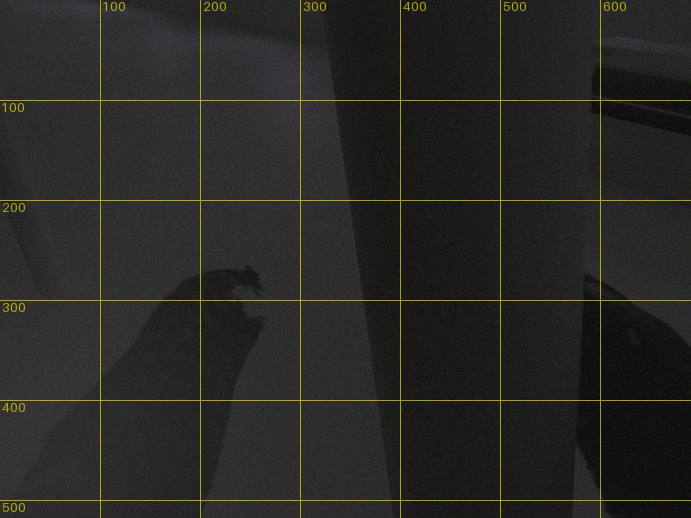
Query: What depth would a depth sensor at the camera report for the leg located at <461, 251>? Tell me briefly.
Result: It's 6.7 cm away.
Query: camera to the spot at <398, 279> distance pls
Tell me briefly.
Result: I'd estimate 7.2 cm.
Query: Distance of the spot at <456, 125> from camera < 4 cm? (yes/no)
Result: no
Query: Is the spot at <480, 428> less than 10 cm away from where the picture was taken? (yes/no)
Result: yes
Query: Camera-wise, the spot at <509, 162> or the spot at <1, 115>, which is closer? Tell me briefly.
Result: The spot at <509, 162>, it seems.
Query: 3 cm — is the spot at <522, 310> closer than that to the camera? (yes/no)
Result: no
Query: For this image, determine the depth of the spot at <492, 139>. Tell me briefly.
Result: The spot at <492, 139> sits about 6.3 cm away.
